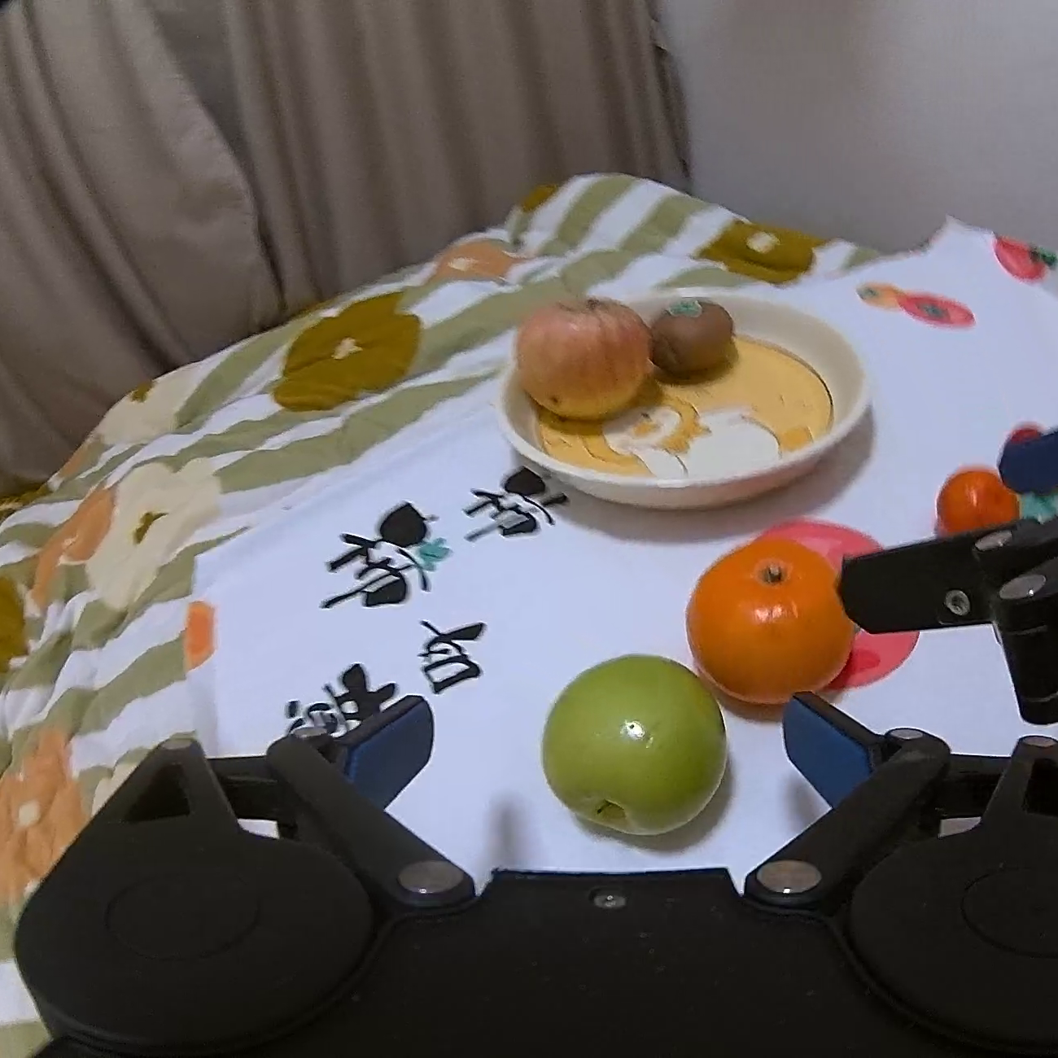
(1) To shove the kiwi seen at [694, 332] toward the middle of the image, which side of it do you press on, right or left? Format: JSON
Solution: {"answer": "right"}
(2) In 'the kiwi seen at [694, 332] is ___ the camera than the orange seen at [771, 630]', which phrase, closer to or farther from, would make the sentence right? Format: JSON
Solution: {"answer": "farther from"}
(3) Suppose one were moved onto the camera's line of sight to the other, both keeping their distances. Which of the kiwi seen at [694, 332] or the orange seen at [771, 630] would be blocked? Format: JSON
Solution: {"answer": "the kiwi"}
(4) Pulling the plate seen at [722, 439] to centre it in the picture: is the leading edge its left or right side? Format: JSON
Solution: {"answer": "left"}
